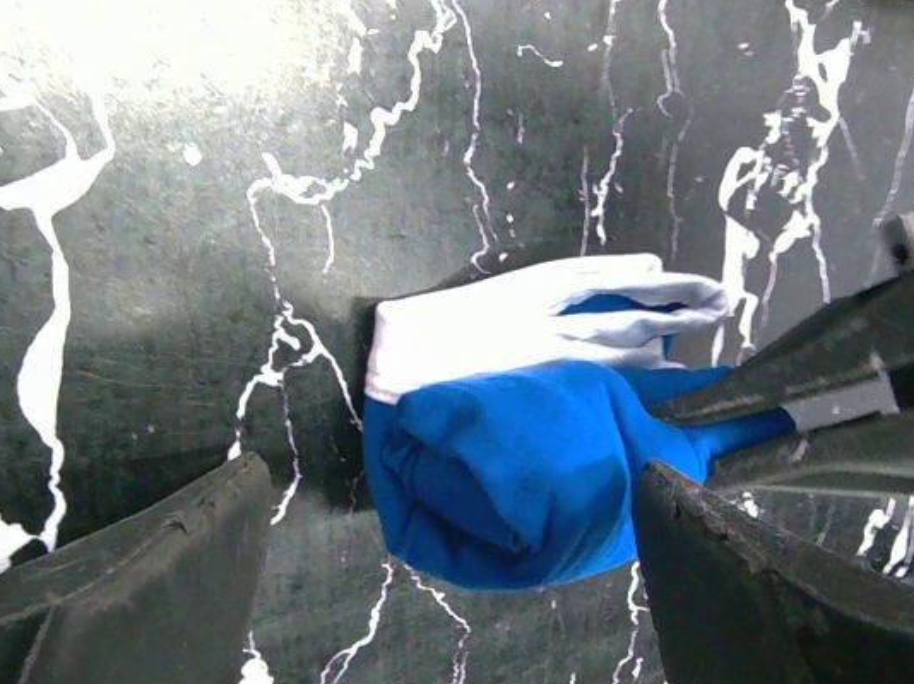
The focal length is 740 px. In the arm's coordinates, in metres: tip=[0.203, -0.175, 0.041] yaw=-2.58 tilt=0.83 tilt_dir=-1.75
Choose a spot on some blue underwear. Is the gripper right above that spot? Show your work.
Blue underwear: pixel (519, 474)
Spot straight below the gripper: (448, 474)
Error right in the picture ≈ 0.006 m
Error up in the picture ≈ 0.004 m
Picture right, in the arm's axes = (cos(yaw), sin(yaw)) = (cos(-2.58), sin(-2.58)) = (-0.846, -0.533)
Picture up, in the arm's axes = (-sin(yaw), cos(yaw)) = (0.533, -0.846)
Move = error right × picture right + error up × picture up = 0.006 × (-0.846, -0.533) + 0.004 × (0.533, -0.846) = (-0.003, -0.007) m
Goal = tip + move = (0.203, -0.175) + (-0.003, -0.007) = (0.200, -0.182) m
Distance to move = √((-0.003)² + (-0.007)²) = 0.008 m
Lined up (within 0.02 m)? 0.008 < 0.02, so yes
